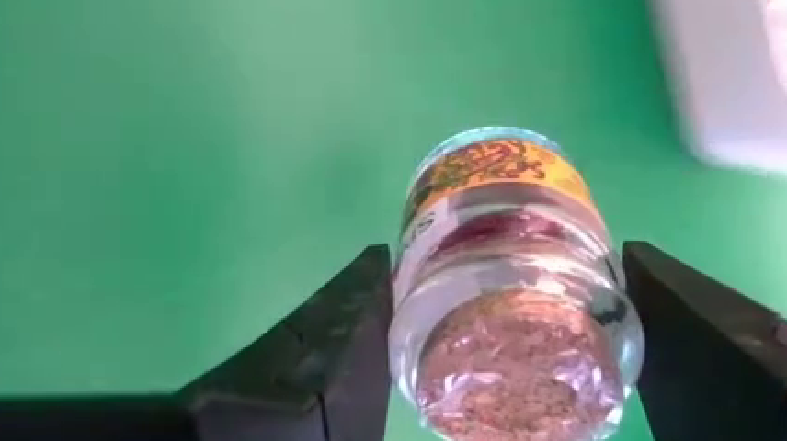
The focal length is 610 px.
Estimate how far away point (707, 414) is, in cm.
7.4
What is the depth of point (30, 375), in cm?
16.3
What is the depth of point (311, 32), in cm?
18.8
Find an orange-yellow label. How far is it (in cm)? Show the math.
Position in the image: (502, 160)
Opposite edges: (415, 185), (578, 172)
Apparent size = √((578 - 415)² + (185 - 172)²) = 164 px
Real size ≈ 2.9 cm
Depth = focal length · real size / apparent size = 610 · 2.9 / 164 = 10.8 cm
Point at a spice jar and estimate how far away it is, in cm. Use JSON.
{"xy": [513, 327], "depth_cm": 7.7}
